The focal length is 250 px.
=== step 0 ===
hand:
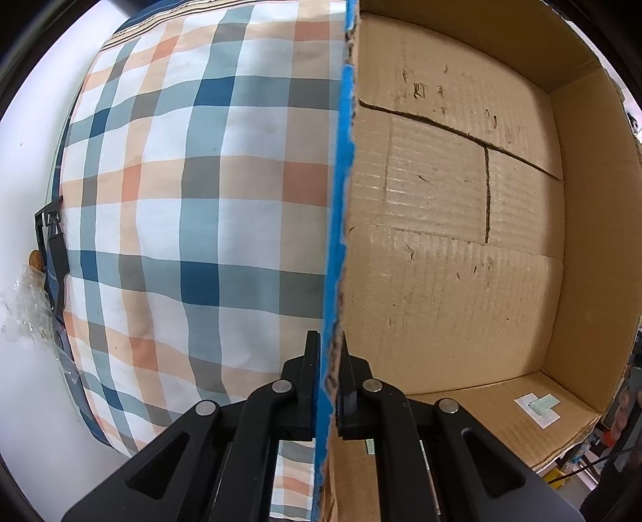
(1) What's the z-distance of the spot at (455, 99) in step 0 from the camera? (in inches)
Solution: 5.5 in.
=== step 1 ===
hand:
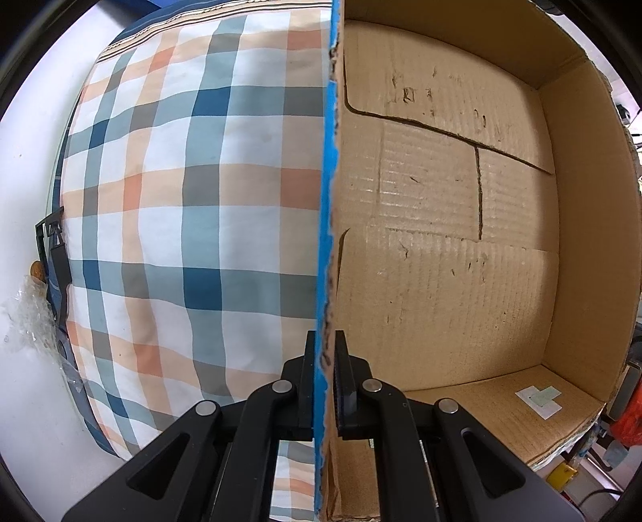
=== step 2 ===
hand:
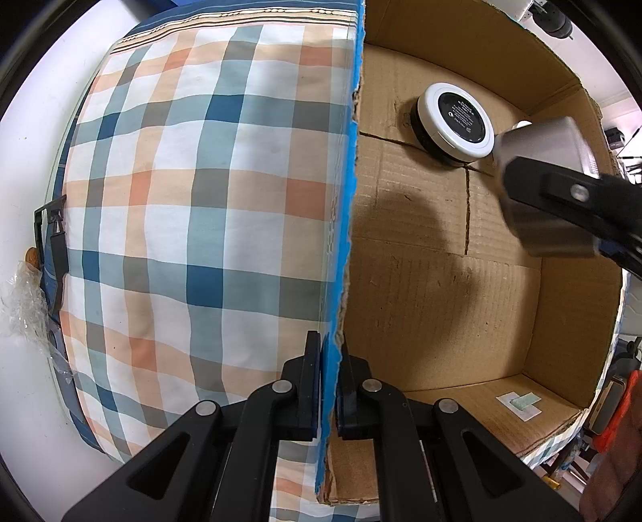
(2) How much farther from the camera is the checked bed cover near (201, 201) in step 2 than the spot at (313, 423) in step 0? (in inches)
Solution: 4.0 in.
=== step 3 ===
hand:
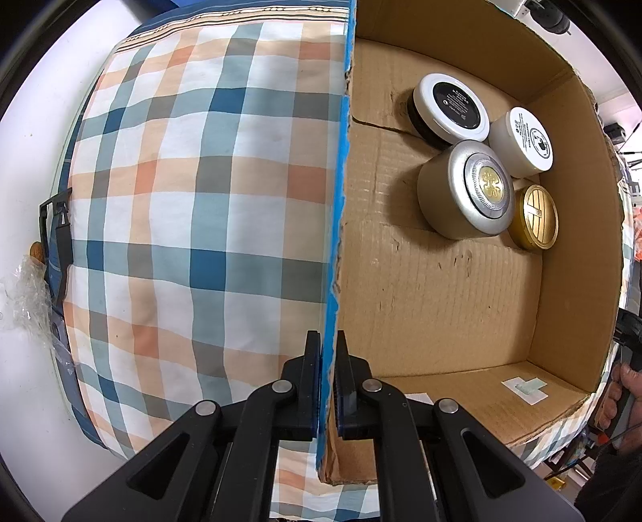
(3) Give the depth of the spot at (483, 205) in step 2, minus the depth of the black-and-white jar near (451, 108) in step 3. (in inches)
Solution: 1.5 in.
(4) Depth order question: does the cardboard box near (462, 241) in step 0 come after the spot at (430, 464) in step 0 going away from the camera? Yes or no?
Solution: Yes.
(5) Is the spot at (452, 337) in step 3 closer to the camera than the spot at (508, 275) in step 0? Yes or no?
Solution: No.
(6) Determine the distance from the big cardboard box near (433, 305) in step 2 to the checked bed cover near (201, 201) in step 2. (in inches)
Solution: 7.9 in.
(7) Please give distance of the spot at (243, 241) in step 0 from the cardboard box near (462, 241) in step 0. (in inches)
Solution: 6.0 in.
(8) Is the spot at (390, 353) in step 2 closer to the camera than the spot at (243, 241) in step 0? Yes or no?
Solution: No.
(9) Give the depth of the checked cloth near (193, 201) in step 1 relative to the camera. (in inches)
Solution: 6.2 in.
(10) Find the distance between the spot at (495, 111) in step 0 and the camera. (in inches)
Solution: 5.5 in.
